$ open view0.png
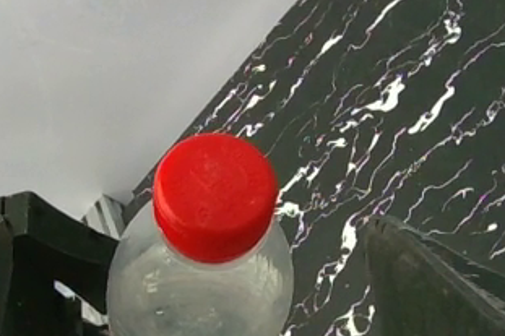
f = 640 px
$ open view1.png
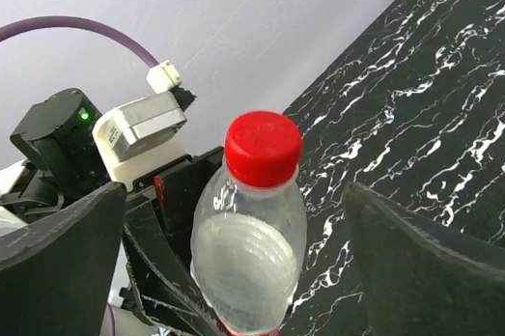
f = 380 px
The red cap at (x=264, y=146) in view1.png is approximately 1.2 inches in width.
